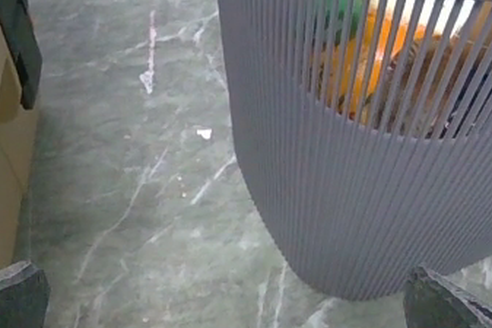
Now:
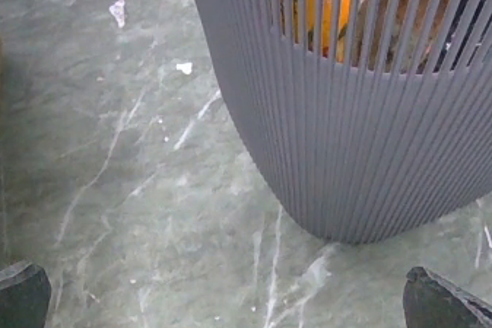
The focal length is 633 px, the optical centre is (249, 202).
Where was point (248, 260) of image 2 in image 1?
[254, 308]
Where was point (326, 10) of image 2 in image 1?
[356, 81]
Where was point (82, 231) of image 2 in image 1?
[101, 270]
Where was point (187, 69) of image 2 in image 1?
[207, 134]
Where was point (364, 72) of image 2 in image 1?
[382, 134]
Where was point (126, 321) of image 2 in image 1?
out of view
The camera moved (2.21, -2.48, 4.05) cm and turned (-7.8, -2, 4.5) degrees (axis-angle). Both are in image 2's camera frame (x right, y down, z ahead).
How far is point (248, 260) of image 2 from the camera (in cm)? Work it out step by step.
Match in image 1: (254, 308)
Lens distortion: small
With the camera's turn undone = (254, 308) rotated by (7.8, 2, -4.5) degrees = (281, 219)
Disparity in y = 219 − 260 = -41 px
Pixels from centre = 219 − 202 = 17 px
Depth = (focal length × move down − pixels from centre × move ahead) ÷ disparity = (633 × (-2.48) − 17 × 4.05) ÷ (-41) = (-1569.84 − 68.85) ÷ (-41) = -1638.69 ÷ (-41) = 40.0 cm
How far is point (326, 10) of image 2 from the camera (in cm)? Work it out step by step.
Match in image 1: (356, 81)
Lens distortion: small
With the camera's turn undone = (356, 81) rotated by (7.8, 2, -4.5) degrees = (370, -22)
Disparity in x = 370 − 326 = 44 px
Pixels from centre = 370 − 249 = 121 px
Depth = (focal length × move right − pixels from centre × move ahead) ÷ disparity = (633 × 2.21 − 121 × 4.05) ÷ 44 = (1398.93 − 490.05) ÷ 44 = 908.88 ÷ 44 = 20.7 cm
